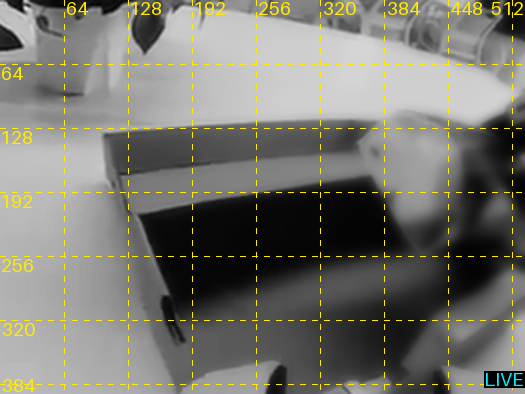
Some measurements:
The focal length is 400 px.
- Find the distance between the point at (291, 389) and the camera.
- Close to 10.1 in.
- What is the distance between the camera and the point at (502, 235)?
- The camera is 9.4 in from the point at (502, 235).
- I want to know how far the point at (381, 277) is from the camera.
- Maybe 13.8 in.
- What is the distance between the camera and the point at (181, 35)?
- That's 29.6 in.
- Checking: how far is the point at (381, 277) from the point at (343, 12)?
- I get 107.2 in.
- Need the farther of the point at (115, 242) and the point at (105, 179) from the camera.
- The point at (105, 179) is further away.
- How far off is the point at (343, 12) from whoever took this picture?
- Its depth is about 104.0 in.
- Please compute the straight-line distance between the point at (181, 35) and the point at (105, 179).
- I get 18.6 in.
